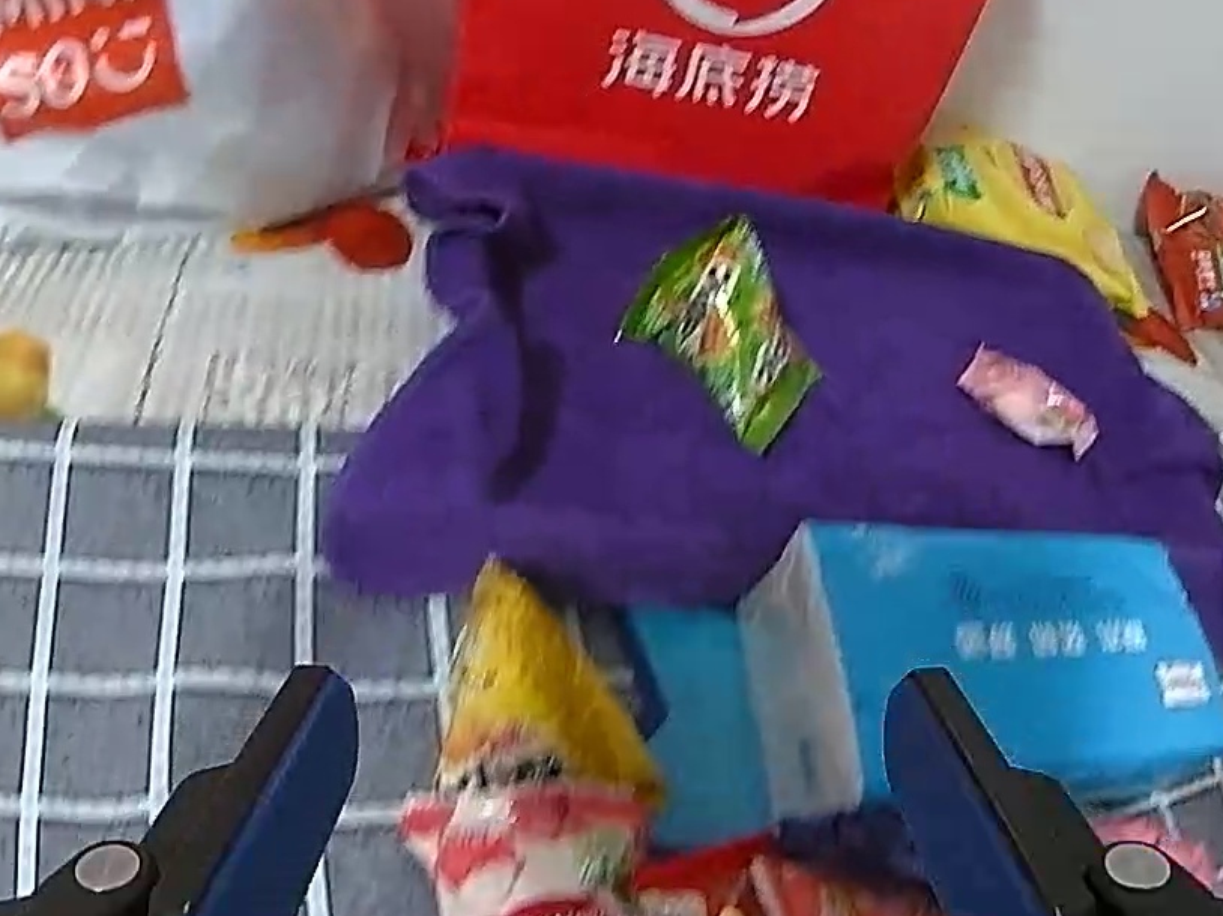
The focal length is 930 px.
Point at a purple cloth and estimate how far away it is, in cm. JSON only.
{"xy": [549, 446], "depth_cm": 33.3}
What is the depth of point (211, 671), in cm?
24.6
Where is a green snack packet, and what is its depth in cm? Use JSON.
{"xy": [708, 304], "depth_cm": 34.8}
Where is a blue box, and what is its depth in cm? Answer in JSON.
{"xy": [1075, 643], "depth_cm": 25.8}
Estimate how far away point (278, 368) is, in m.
0.335
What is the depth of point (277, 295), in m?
0.361
